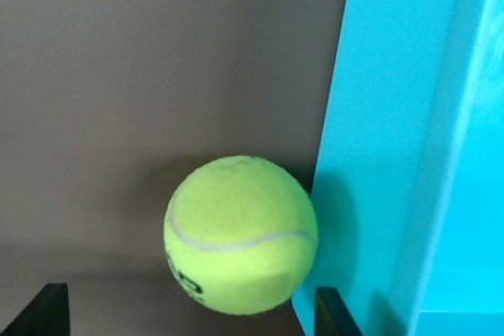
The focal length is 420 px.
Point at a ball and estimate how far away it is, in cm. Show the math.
Location: (242, 233)
Edge pixels: (240, 156), (240, 314)
Size in the image = 314 - 156 = 158 px
True size ≈ 6.4 cm
Depth = focal length * true size / size in the image = 420 * 6.4 / 158 = 17.0 cm
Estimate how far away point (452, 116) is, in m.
0.122
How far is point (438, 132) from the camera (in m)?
0.127
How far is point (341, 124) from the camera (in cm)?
19.6
